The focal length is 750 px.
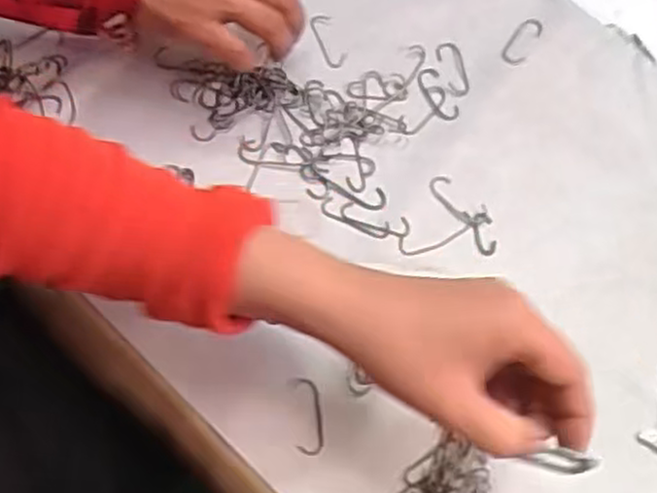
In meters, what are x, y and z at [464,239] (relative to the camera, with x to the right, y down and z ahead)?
(0.084, -0.004, 0.472)

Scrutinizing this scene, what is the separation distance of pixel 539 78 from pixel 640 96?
2.71 inches

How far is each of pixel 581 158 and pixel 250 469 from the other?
28.4 cm

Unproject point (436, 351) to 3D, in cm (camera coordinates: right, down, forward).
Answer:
(4.7, 4.6, 33.1)

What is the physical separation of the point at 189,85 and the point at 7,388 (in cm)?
22.3

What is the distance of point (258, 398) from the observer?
435 mm

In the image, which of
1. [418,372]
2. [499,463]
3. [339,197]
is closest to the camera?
[418,372]

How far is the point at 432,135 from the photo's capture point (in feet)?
1.625

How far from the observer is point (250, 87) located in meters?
0.493

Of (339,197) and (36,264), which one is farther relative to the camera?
(339,197)

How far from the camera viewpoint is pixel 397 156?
488 mm

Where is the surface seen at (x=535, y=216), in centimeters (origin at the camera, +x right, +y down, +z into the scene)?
(13.0, -1.9, 47.7)

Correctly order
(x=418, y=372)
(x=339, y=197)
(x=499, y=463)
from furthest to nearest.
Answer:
(x=339, y=197) > (x=499, y=463) > (x=418, y=372)

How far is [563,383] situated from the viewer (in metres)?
0.335

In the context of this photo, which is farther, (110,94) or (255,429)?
(110,94)

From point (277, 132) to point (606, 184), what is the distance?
8.44 inches

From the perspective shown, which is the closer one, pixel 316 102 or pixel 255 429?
pixel 255 429

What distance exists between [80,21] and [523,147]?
0.287 m

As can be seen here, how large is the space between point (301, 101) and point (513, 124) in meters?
0.141

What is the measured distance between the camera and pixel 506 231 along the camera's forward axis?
47.3 centimetres

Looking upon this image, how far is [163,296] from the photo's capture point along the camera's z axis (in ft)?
1.139

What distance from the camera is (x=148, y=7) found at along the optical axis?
42.4cm

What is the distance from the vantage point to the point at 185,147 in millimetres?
483
